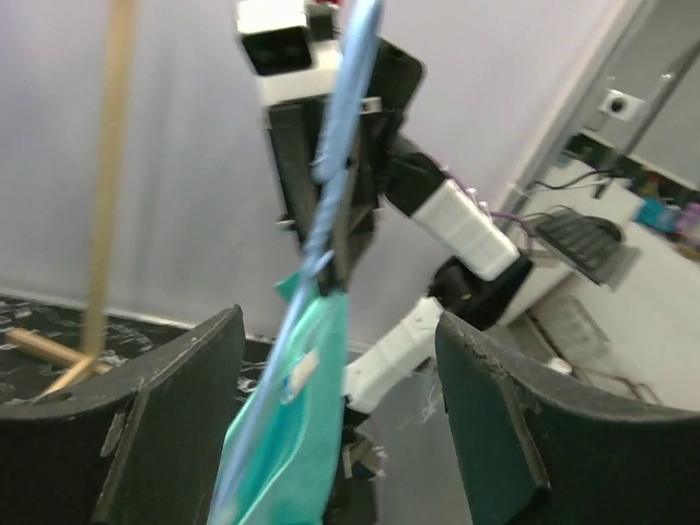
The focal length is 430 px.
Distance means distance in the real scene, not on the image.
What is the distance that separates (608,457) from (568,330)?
306.6 centimetres

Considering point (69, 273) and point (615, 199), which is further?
point (615, 199)

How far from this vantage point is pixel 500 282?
1.764ft

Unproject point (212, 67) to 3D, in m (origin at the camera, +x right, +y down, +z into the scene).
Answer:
(-0.191, -0.292, 0.628)

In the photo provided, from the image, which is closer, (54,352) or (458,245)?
(458,245)

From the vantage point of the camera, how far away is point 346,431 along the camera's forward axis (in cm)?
65.3

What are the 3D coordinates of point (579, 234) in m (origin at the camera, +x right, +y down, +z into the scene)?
(0.470, -0.061, 0.843)

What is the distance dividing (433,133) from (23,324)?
77.0cm

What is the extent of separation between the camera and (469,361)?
106 millimetres

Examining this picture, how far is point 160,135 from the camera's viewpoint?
0.675 meters

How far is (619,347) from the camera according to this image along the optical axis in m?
2.397

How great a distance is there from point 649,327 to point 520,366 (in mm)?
2729

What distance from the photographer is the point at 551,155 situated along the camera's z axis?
2.433ft

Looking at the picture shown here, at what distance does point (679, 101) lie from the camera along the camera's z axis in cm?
241.7

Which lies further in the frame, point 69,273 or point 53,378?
point 69,273

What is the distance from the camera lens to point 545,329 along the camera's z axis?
2.920 m

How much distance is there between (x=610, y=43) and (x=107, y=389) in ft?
2.680
